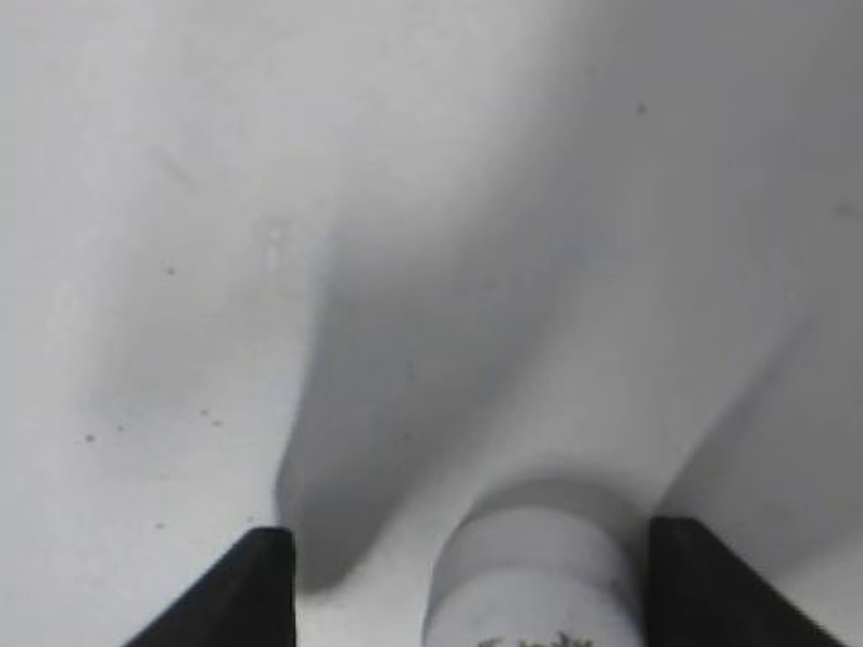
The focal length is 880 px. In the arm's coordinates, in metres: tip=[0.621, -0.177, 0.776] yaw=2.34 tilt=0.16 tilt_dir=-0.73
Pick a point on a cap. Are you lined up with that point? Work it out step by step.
Cap: at (535, 631)
Spot straight below the gripper: (472, 585)
Error right in the picture ≈ 0.009 m
Error up in the picture ≈ 0.004 m
Picture right, in the arm's axes = (cos(yaw), sin(yaw)) = (cos(2.34), sin(2.34)) = (-0.696, 0.718)
Picture up, in the arm's axes = (-sin(yaw), cos(yaw)) = (-0.718, -0.696)
Move = error right × picture right + error up × picture up = 0.009 × (-0.696, 0.718) + 0.004 × (-0.718, -0.696) = (-0.009, 0.004) m
Goal = tip + move = (0.621, -0.177) + (-0.009, 0.004) = (0.612, -0.173) m
Distance to move = √((-0.009)² + 0.004²) = 0.010 m
Lined up (within 0.02 m)? 0.010 < 0.02, so yes
